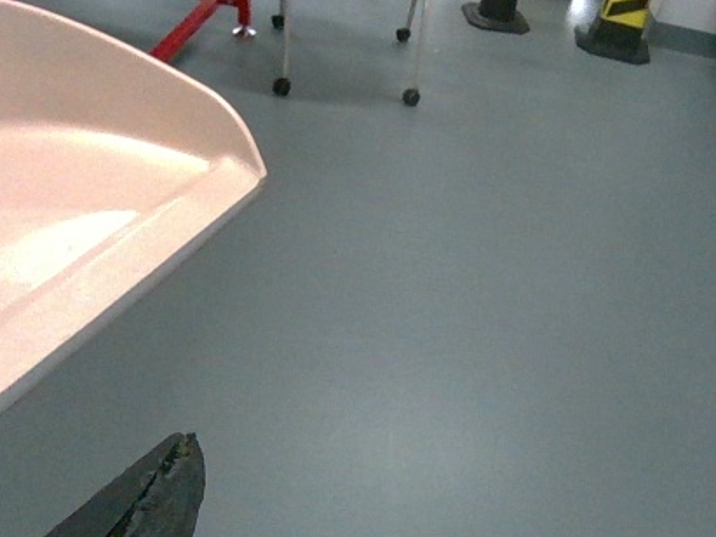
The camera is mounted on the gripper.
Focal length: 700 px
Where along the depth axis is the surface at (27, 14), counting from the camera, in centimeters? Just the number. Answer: 29.6
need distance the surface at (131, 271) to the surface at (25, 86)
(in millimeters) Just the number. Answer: 108
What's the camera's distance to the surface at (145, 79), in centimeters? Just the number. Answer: 30.1
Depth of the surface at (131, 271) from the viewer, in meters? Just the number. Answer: 0.257
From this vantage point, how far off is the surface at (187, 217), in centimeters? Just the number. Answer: 27.7
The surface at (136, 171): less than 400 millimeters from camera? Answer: Yes.
